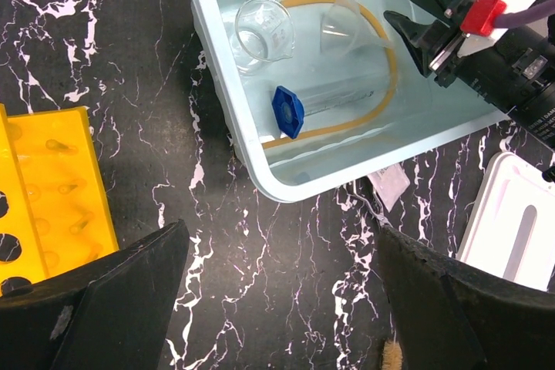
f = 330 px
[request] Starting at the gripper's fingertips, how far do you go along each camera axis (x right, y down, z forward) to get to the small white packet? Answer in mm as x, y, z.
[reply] (141, -28, 292)
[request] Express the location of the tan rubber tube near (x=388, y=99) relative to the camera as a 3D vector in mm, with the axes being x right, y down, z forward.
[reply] (133, -115, 432)
